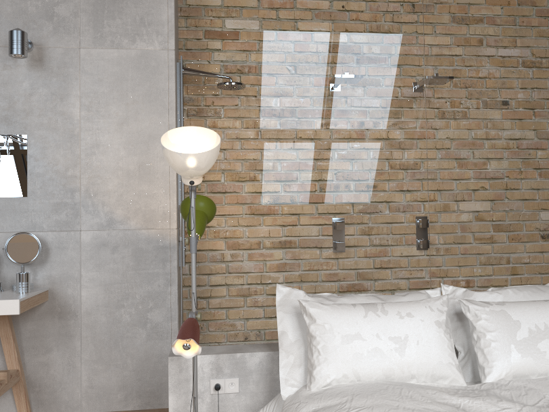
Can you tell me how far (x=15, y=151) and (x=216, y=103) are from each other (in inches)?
53.7

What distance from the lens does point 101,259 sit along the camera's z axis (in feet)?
12.3

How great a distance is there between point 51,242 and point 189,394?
140 centimetres

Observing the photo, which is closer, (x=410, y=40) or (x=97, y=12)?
(x=410, y=40)

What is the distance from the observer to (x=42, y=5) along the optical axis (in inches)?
147

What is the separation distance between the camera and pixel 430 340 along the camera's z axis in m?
2.66

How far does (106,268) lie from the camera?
3735 mm

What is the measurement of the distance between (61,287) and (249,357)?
140 cm

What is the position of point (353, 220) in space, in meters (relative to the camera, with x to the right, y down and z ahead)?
(0.43, 0.08, 3.26)

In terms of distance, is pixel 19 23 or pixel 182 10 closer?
pixel 182 10

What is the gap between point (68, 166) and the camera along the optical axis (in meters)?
3.73

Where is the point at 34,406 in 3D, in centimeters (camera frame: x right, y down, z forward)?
(-144, 120, 368)

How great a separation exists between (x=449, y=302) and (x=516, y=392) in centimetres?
62

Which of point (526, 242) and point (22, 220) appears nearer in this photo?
point (526, 242)

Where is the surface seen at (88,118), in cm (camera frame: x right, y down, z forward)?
(-114, -54, 375)

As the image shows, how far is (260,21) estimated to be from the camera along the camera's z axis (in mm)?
3229

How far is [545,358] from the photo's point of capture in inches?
105

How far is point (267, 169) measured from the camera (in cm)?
321

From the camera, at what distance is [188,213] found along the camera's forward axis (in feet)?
8.84

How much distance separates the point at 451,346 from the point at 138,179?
83.6 inches

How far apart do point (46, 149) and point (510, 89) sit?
9.12 feet
